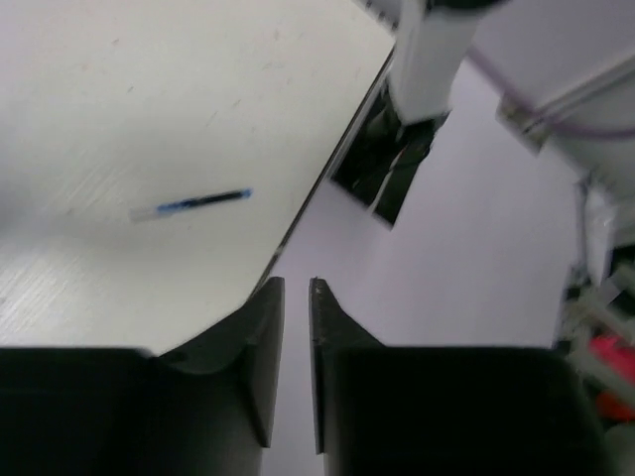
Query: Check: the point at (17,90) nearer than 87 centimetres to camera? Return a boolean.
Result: True
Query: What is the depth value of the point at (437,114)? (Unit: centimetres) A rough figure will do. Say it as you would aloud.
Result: Forty-five centimetres.
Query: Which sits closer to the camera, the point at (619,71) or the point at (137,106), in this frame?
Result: The point at (137,106).
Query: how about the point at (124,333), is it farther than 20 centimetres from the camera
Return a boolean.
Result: True
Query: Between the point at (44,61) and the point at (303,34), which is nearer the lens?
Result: The point at (44,61).
